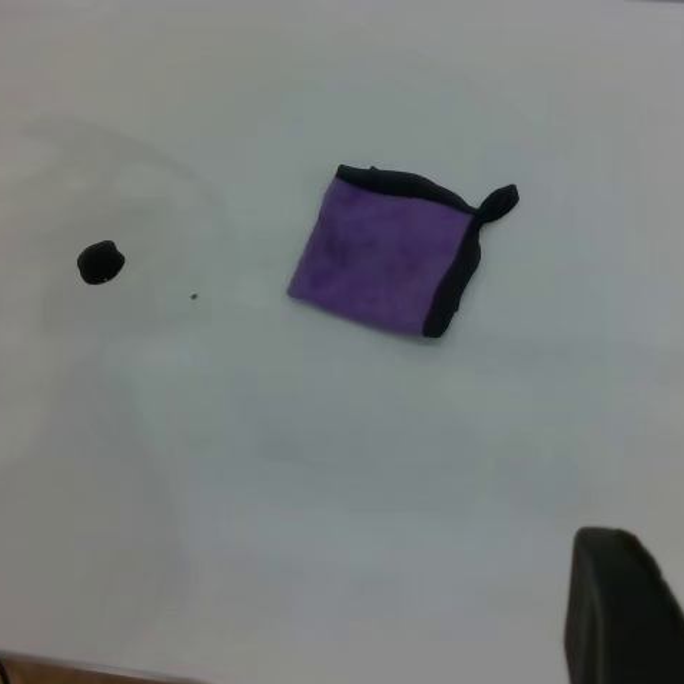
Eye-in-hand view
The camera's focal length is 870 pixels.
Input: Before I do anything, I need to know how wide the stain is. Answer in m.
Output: 0.032 m
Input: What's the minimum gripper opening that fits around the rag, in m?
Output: 0.119 m
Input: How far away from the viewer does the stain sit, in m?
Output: 0.610 m
